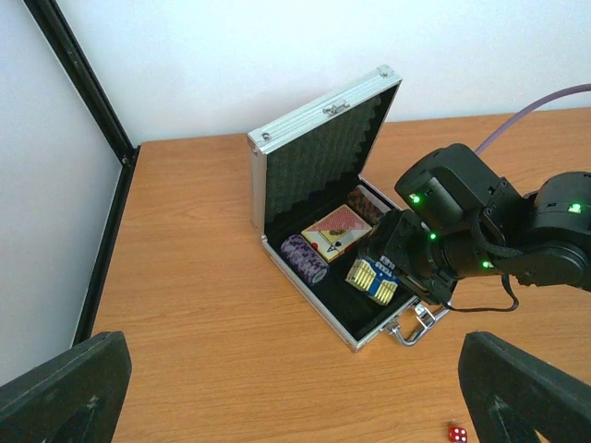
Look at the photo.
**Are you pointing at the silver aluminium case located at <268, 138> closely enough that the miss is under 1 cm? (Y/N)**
N

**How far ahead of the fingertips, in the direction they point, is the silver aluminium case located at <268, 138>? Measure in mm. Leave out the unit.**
302

